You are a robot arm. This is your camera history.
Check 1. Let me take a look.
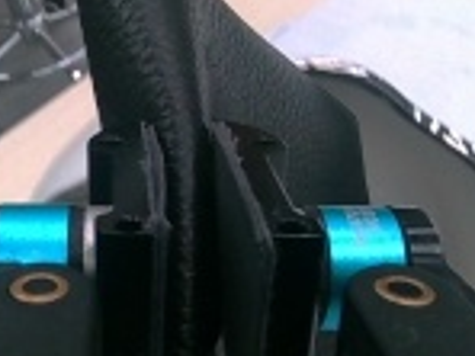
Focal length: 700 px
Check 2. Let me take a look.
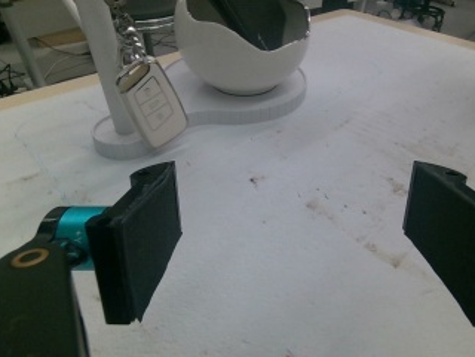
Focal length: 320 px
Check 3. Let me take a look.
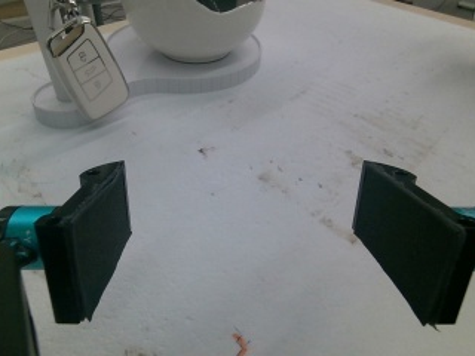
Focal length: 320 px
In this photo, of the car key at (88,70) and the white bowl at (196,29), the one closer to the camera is the car key.
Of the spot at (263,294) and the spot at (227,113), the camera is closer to the spot at (263,294).
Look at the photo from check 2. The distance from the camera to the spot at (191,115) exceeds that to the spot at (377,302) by 5 inches.
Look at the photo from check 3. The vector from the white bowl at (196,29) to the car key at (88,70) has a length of 4 inches.
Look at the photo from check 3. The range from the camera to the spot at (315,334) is 6 inches.
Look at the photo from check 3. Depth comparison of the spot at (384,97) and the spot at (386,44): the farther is the spot at (386,44).
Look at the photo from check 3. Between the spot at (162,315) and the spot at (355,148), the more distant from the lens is the spot at (355,148).
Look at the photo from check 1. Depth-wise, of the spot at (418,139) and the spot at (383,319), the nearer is the spot at (383,319).
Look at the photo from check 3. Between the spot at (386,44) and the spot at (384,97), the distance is 6 inches.
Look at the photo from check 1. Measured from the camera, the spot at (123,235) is 3 inches away.
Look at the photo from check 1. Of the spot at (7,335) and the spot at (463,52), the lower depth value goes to the spot at (7,335).
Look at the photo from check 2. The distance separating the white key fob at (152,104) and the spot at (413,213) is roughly 8 inches.
